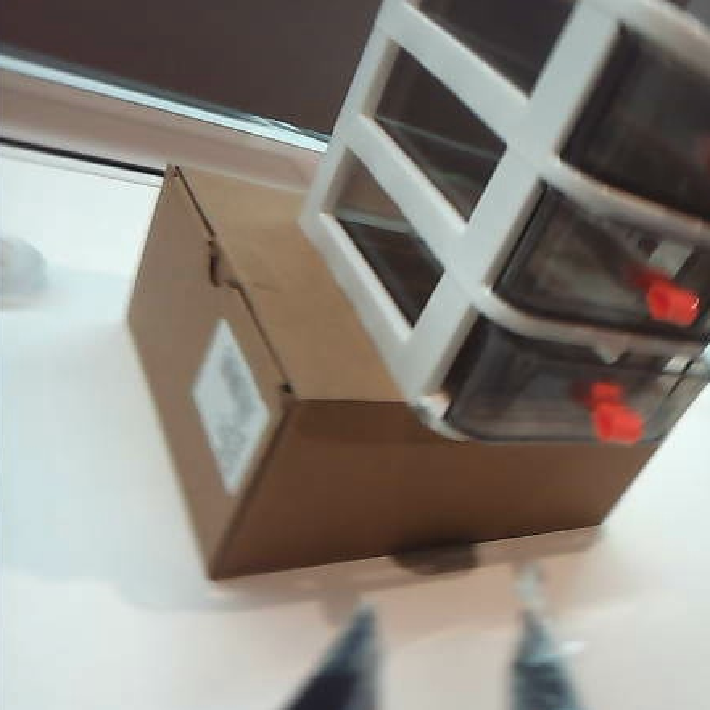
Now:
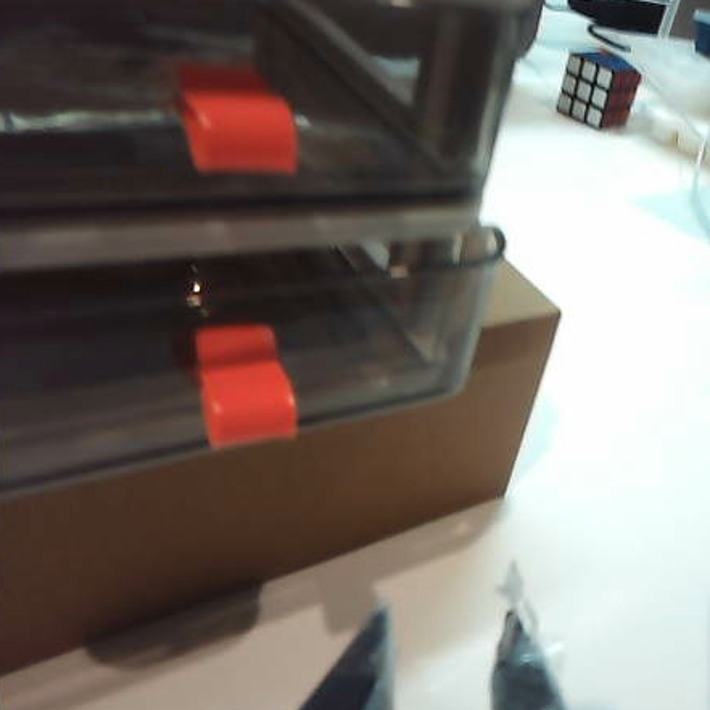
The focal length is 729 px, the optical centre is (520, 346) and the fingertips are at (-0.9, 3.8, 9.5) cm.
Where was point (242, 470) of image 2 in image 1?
[499, 465]
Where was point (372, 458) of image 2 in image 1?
[560, 476]
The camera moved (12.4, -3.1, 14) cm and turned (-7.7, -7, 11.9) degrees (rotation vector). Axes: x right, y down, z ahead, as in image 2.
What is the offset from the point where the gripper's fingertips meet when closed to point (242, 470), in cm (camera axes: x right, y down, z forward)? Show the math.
In image 1: (499, 465)
Lens distortion: small
Without the rotation = (499, 465) rotated by (7.7, 7, -11.9) degrees = (602, 359)
Shift in x = 602 - 242 = 360 px
Pixels from centre = 602 - 520 = 82 px
Depth = (focal length · move right - pixels from centre · move ahead) / shift = (729 · 12.4 - 82 · 14) / 360 = (9039.6 - 1148) / 360 = 7891.6 / 360 = 21.9 cm
Right of the camera = (x - centre x) · depth / focal length = (242 - 520) · 21.9 / 729 = -8.4 cm
Down from the camera = (y - centre y) · depth / focal length = (470 - 346) · 21.9 / 729 = 3.7 cm
Offset = (right, down, depth) - fingertips = (-8.4, 3.7, 21.9) - (-0.9, 3.8, 9.5) = (-7.5, -0.1, 12.4) cm
If I closed now, would that point be between the fingertips? no
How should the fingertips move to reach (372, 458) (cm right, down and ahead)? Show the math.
In image 1: (560, 476)
Lens distortion: small
Without the rotation = (560, 476) rotated by (7.7, 7, -11.9) degrees = (665, 358)
Shift in x = 665 - 372 = 293 px
Pixels from centre = 665 - 520 = 145 px
Depth = (focal length · move right - pixels from centre · move ahead) / shift = (729 · 12.4 - 145 · 14) / 293 = (9039.6 - 2030) / 293 = 7009.6 / 293 = 23.9 cm
Right of the camera = (x - centre x) · depth / focal length = (372 - 520) · 23.9 / 729 = -4.9 cm
Down from the camera = (y - centre y) · depth / focal length = (458 - 346) · 23.9 / 729 = 3.7 cm
Offset = (right, down, depth) - fingertips = (-4.9, 3.7, 23.9) - (-0.9, 3.8, 9.5) = (-4.0, -0.1, 14.4) cm
If I closed now, would that point be between the fingertips? no
